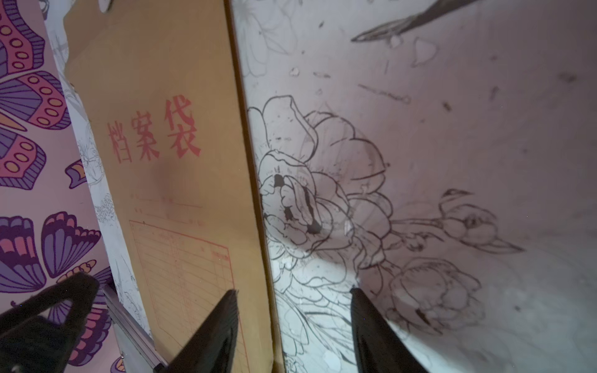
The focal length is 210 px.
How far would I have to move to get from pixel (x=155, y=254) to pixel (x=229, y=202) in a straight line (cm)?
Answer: Approximately 15.3 centimeters.
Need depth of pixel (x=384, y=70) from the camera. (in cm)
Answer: 7.3 centimeters, roughly.
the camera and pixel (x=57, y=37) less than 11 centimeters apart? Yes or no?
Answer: no
